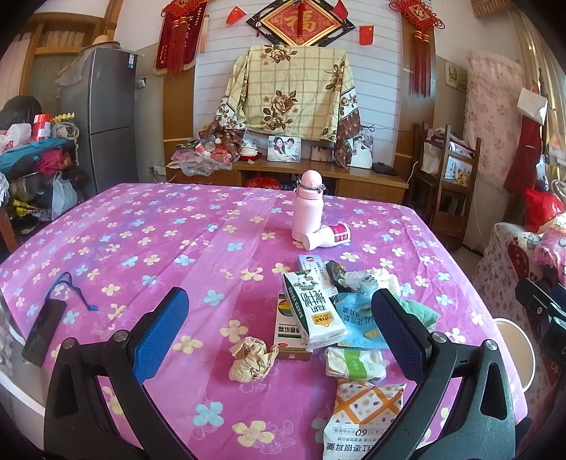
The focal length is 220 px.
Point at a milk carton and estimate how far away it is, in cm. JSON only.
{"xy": [313, 311], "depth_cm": 25.4}
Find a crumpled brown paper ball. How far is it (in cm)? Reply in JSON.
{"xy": [252, 359], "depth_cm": 21.6}
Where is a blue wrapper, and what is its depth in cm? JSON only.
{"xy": [354, 318], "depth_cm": 29.9}
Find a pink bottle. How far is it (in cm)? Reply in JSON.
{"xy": [308, 205], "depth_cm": 47.7}
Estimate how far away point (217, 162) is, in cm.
139.0
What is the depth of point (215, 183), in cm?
150.5
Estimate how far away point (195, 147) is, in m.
1.483
